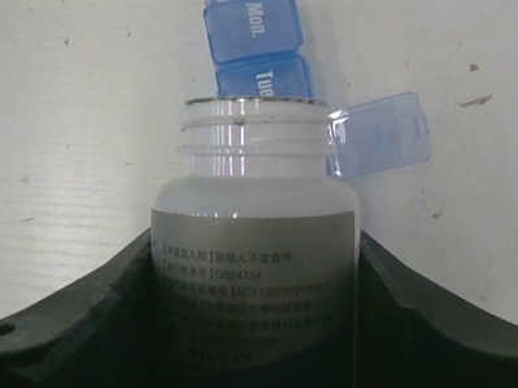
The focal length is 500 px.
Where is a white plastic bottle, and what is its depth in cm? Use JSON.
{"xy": [255, 232], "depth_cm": 9.9}
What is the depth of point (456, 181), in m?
0.231
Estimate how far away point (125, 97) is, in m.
0.230
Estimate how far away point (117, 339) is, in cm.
9.2
